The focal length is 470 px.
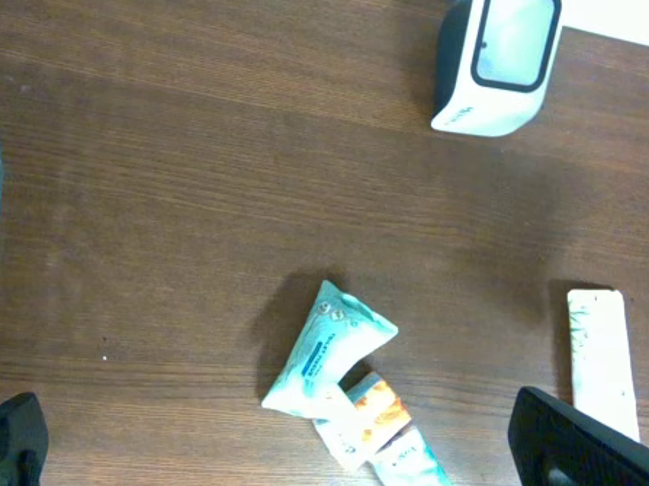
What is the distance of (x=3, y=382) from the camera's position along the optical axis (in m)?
0.369

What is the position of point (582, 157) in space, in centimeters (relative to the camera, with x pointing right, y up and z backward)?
(27.8, 9.3, -53.5)

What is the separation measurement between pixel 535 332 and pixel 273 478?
0.302 meters

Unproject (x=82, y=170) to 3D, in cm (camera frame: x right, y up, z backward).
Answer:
(-21.3, 6.4, -39.6)

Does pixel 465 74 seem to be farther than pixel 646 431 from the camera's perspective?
No

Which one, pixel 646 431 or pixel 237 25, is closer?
pixel 237 25

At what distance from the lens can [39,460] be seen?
3.50 inches

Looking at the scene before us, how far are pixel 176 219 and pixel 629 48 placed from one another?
0.534 m

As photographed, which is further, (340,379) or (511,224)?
(511,224)

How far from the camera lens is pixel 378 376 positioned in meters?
0.436

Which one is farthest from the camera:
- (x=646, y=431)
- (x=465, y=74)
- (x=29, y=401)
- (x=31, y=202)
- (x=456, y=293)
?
(x=646, y=431)

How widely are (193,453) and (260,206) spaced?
0.755 ft

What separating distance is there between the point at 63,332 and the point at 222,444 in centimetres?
17.1

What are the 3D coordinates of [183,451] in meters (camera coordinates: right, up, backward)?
(-0.125, -0.185, -0.404)

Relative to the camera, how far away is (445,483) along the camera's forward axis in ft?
1.427

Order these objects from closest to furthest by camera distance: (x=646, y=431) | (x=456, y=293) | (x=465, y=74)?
(x=465, y=74) < (x=456, y=293) < (x=646, y=431)

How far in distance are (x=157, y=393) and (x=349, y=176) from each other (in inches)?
10.54

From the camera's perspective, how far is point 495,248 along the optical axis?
49.9cm

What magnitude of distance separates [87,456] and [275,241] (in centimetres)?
24.8

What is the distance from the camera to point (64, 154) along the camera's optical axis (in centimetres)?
39.3

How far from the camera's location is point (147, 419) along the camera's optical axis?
1.303ft

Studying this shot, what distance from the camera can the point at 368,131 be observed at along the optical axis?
470mm

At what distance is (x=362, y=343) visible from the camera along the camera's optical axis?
407 millimetres
